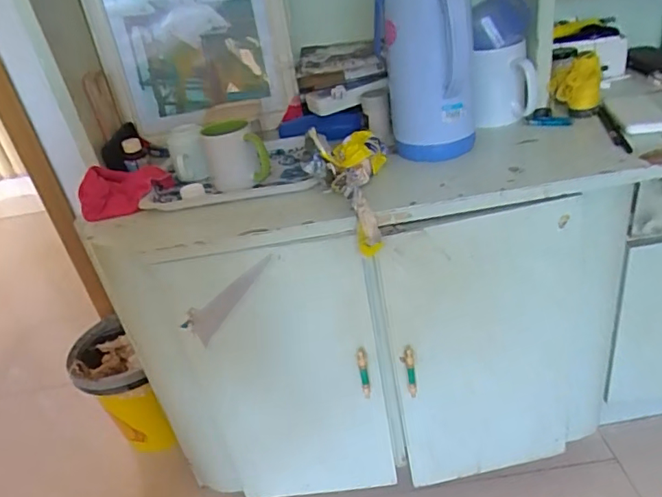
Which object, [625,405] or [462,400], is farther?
[625,405]

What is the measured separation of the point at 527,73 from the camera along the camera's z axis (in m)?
0.866

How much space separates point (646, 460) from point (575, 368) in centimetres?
35.4

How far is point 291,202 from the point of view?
83.6cm

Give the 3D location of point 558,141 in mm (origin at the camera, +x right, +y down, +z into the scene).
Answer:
(354, -166, 834)

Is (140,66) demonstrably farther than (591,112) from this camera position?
Yes

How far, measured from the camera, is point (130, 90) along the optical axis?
1.005 m

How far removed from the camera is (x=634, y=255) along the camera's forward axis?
0.918 metres

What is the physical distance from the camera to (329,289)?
78.9cm

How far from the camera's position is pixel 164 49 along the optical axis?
1.029 meters

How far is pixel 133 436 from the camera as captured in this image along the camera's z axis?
4.052 feet

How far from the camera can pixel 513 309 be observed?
0.820 metres

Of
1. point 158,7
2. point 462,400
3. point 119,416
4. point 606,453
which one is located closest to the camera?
point 462,400

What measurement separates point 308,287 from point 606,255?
44.4cm

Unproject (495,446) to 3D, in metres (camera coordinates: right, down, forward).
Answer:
(0.297, 0.357, 0.968)

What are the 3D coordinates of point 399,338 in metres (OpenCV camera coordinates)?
(0.106, 0.139, 0.832)

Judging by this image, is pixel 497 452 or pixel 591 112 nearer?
pixel 591 112

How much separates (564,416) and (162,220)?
30.47 inches

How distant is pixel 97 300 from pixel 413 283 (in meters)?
0.903

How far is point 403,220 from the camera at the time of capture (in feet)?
2.452

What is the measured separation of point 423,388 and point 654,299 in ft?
1.564

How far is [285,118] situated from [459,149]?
0.401 metres

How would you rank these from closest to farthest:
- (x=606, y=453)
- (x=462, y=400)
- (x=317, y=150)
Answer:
(x=317, y=150), (x=462, y=400), (x=606, y=453)
